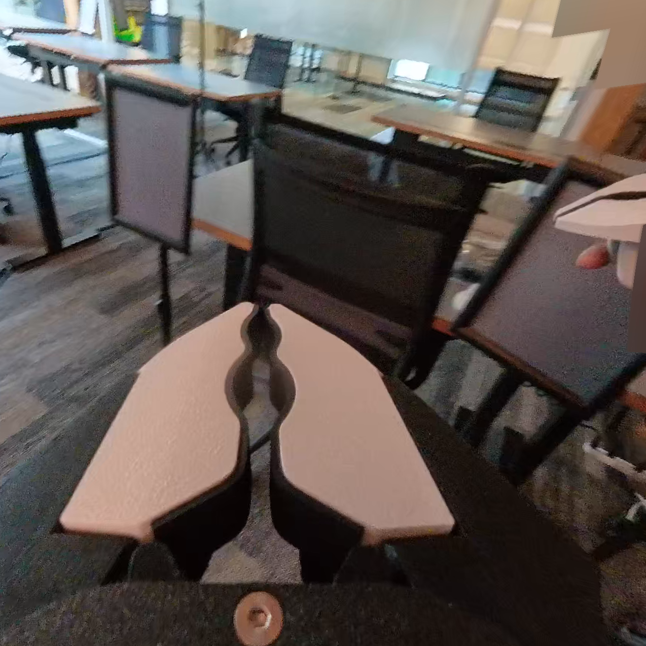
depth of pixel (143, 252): 2.3 m
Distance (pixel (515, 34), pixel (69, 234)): 4.2 m
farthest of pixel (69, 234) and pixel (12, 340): pixel (69, 234)
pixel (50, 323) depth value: 1.7 m
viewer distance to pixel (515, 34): 4.1 m
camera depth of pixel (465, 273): 1.1 m
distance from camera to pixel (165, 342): 1.1 m
